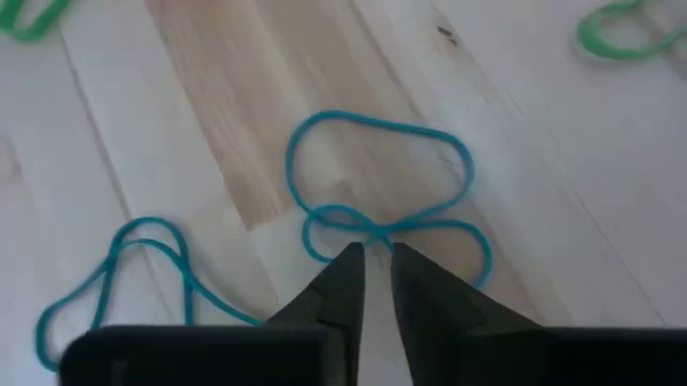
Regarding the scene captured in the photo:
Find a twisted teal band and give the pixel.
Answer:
[370, 227]

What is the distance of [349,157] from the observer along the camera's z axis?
132mm

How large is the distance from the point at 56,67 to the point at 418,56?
16.9 cm

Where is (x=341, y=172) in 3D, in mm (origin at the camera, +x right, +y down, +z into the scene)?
(-2, -9, 132)

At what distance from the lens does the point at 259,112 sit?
0.465ft

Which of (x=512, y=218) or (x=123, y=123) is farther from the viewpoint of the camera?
(x=123, y=123)

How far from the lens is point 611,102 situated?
117 mm

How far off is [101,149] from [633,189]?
0.684 ft

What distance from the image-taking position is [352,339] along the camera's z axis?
64 mm

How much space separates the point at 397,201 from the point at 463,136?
3.3 centimetres

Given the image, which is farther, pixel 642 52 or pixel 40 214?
pixel 40 214

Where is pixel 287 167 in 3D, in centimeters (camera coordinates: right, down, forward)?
(-2.3, -1.1, 13.6)

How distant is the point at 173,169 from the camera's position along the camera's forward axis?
0.479ft

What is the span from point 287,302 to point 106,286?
0.262ft

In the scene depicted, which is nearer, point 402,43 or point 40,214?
point 402,43

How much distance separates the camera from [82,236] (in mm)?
151

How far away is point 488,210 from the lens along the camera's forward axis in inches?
4.75

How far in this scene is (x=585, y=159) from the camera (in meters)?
0.117
